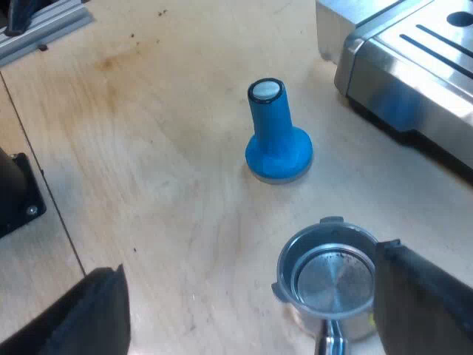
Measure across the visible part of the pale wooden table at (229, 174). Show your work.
Real size ~ 23.7 cm
Edges: (83, 266), (345, 103)
Size in the image = sqrt((345 - 83)**2 + (266 - 103)**2) = 309 px
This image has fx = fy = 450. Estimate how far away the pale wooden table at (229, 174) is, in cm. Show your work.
Distance = focal length * real size / size in the image = 450 * 23.7 / 309 = 34.5 cm
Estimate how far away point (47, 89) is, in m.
0.462
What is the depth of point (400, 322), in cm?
9.9
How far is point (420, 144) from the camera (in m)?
0.329
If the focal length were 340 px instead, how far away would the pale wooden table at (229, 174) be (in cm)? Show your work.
Distance = focal length * real size / size in the image = 340 * 23.7 / 309 = 26.1 cm
